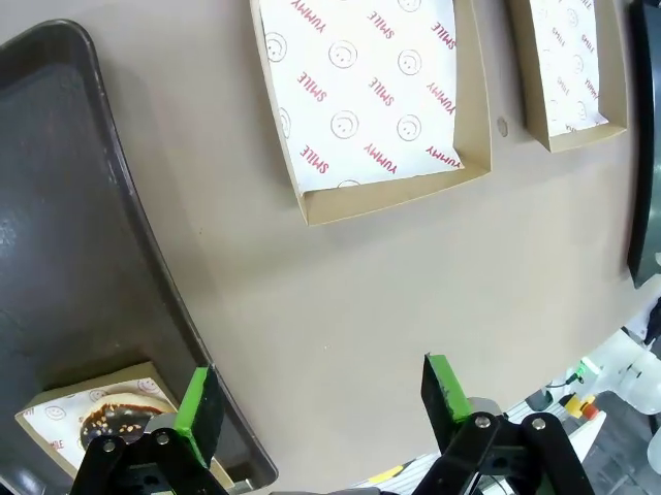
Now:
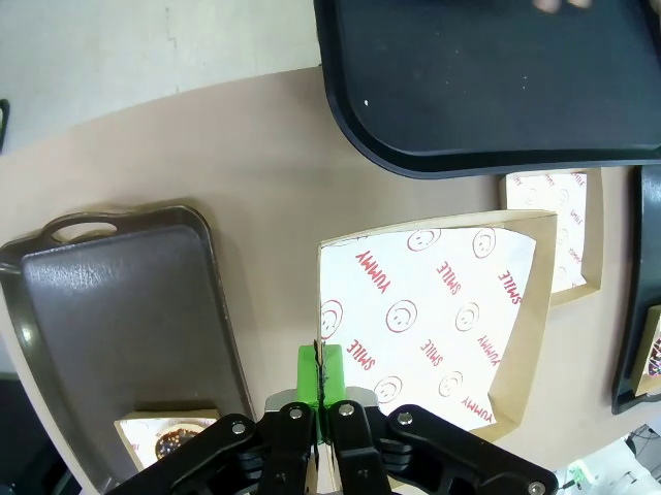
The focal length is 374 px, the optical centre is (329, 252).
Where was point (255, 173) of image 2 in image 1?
out of view
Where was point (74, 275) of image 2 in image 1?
out of view
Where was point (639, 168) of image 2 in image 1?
[636, 6]
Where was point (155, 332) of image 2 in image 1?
[36, 257]
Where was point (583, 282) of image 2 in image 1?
[604, 120]
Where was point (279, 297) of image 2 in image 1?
[217, 152]
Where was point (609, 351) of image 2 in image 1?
[626, 212]
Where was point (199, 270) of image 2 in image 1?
[86, 132]
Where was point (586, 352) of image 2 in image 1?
[607, 212]
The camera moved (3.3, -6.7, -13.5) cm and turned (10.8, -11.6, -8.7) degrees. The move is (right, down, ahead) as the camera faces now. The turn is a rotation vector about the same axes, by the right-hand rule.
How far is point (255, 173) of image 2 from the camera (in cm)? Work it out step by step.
Same point in image 1: out of view, so can't triangulate
Estimated depth ≈ 33.2 cm
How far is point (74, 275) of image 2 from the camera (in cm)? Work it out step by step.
Same point in image 1: out of view, so can't triangulate
Estimated depth ≈ 33.9 cm
